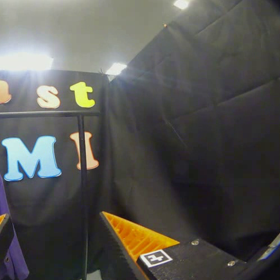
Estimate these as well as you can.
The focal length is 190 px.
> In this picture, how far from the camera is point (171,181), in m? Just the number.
0.868
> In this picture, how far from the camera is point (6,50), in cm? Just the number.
195.9
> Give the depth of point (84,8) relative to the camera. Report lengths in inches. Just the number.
65.1
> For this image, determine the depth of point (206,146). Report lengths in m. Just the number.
0.720
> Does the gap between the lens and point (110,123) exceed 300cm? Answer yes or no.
no
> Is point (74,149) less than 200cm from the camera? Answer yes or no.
yes
